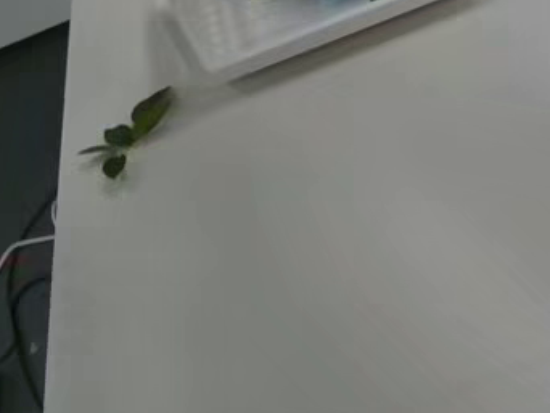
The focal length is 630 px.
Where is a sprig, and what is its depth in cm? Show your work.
Pixel: (118, 145)
Edge pixels: (102, 162), (175, 99)
Span in the image = √((175 - 102)² + (162 - 99)²) = 96 px
Real span ≈ 11.5 cm
Depth = focal length × real span / span in the image = 630 × 11.5 / 96 = 75.5 cm
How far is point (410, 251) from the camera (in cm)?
53.1
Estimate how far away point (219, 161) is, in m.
0.670
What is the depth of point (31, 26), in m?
2.480
